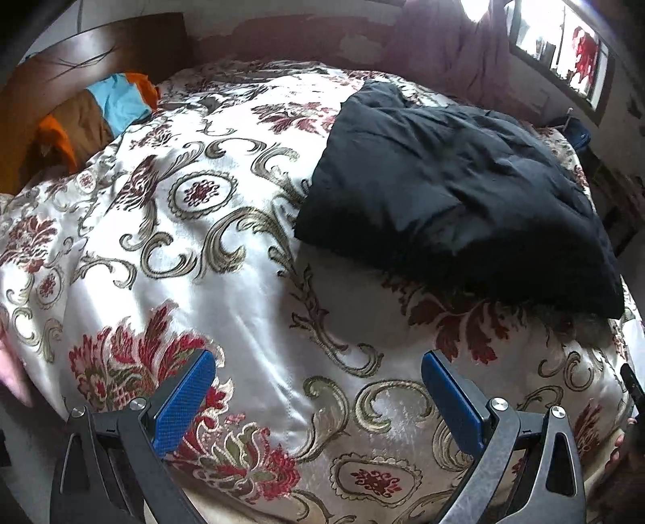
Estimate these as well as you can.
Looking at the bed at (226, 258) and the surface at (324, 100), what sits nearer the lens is the bed at (226, 258).
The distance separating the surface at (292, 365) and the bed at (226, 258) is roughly 8.9 cm.
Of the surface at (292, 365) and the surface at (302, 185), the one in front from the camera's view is the surface at (292, 365).
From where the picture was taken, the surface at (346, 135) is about 19.5 cm away.
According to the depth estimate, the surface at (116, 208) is 21.6 cm from the camera.
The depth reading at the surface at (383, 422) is 15.9 cm.
